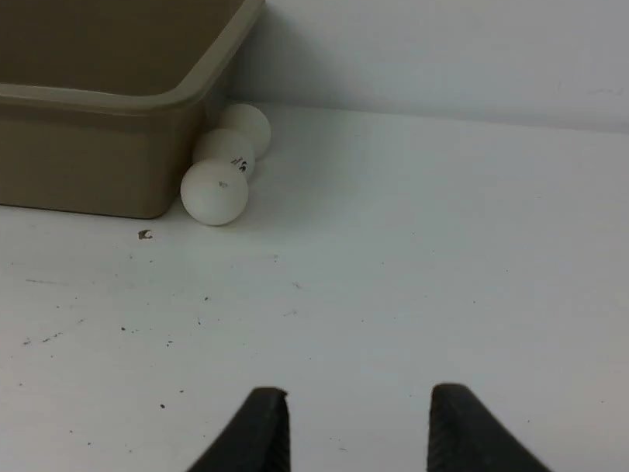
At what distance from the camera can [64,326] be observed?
36.6 centimetres

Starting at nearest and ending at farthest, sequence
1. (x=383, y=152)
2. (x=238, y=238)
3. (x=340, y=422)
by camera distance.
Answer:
(x=340, y=422) < (x=238, y=238) < (x=383, y=152)

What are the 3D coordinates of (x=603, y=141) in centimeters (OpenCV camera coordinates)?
(23.0, -7.5, 55.7)

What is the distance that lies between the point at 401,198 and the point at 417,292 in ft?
0.337

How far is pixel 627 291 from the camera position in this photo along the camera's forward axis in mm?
399

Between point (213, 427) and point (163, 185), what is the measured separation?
0.167 meters

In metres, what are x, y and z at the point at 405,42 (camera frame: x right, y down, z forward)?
(0.072, -0.154, 0.562)

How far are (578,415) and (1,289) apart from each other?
30.5cm

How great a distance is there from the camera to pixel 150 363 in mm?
344

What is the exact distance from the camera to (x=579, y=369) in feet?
1.133

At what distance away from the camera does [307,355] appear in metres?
0.351

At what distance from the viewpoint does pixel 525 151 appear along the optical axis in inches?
21.30

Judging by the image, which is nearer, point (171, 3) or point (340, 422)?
point (340, 422)

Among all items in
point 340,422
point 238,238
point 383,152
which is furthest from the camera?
point 383,152

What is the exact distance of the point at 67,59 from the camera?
56.6cm

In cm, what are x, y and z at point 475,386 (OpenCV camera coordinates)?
(7.7, 7.2, 33.5)

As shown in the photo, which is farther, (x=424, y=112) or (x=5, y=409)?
(x=424, y=112)

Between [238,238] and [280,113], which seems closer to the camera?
[238,238]

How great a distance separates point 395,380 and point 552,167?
0.849 ft

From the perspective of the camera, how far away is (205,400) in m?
0.325

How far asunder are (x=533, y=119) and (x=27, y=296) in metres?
0.416

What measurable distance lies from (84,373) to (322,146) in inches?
10.64

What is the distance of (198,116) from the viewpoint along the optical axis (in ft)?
1.455
